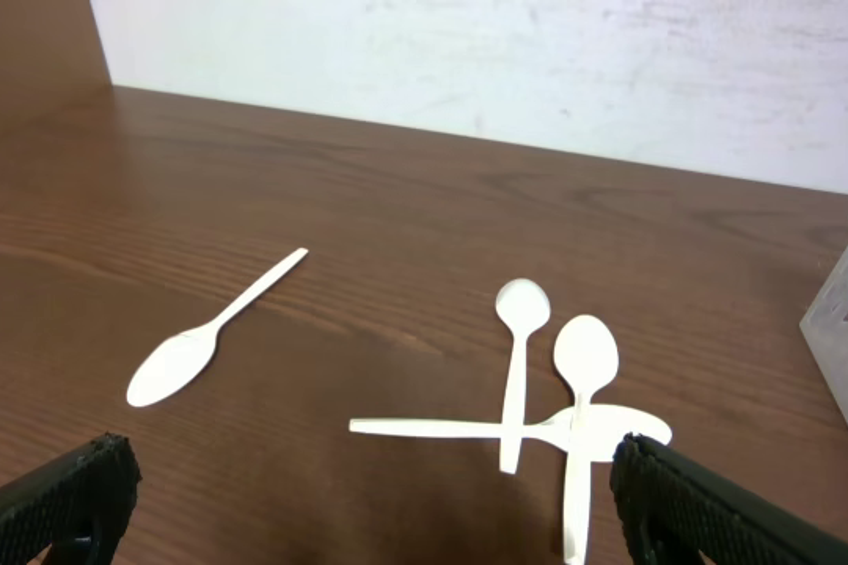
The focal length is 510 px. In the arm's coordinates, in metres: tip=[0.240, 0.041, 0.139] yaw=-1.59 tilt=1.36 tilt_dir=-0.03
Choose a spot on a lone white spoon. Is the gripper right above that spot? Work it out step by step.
Lone white spoon: pixel (209, 330)
Where the gripper would land: below the image
Gap right in the image: about -0.096 m
Gap up in the image: about 0.184 m
Image right, in the arm's axes = (cos(yaw), sin(yaw)) = (cos(-1.59), sin(-1.59)) = (-0.019, -1.000)
Image up, in the arm's axes = (-sin(yaw), cos(yaw)) = (1.000, -0.019)
Move = gap right * image right + gap up * image up = -0.096 * (-0.019, -1.000) + 0.184 * (1.000, -0.019) = (0.186, 0.093) m
New position = tip + move = (0.240, 0.041) + (0.186, 0.093) = (0.426, 0.134) m
Distance to move = sqrt(0.186^2 + 0.093^2) = 0.208 m
Lined up (within 0.02 m)? 0.208 >= 0.02, so no
